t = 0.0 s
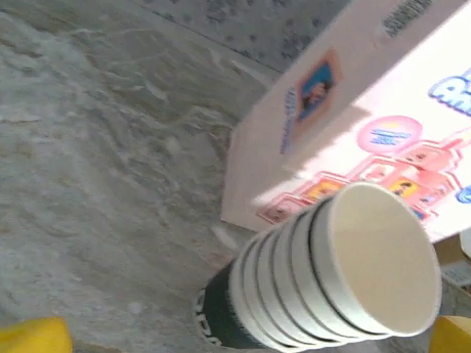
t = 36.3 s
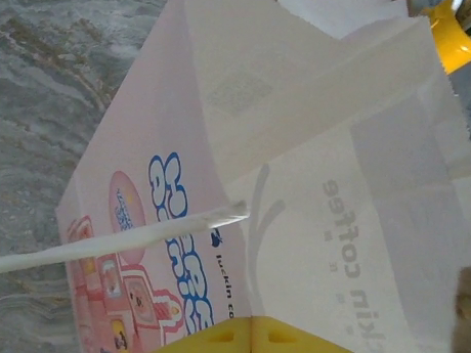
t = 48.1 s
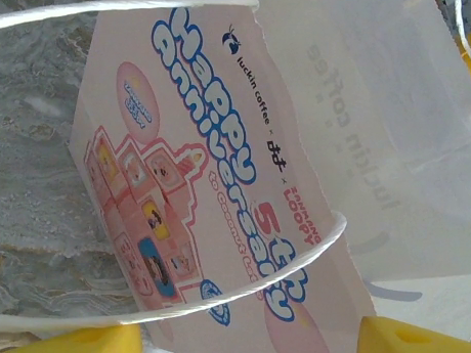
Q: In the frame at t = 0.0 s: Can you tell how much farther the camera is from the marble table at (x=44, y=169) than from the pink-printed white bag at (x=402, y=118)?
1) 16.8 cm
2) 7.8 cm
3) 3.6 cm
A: 2
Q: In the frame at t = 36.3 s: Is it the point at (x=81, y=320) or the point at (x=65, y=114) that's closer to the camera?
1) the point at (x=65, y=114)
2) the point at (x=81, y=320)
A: 2
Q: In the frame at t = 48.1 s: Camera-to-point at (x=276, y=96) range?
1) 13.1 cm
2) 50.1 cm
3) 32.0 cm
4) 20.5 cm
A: 1
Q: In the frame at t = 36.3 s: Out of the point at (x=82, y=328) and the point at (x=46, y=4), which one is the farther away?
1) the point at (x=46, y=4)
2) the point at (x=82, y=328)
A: 1
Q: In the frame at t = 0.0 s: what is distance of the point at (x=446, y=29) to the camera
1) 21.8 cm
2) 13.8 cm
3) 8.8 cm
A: 1
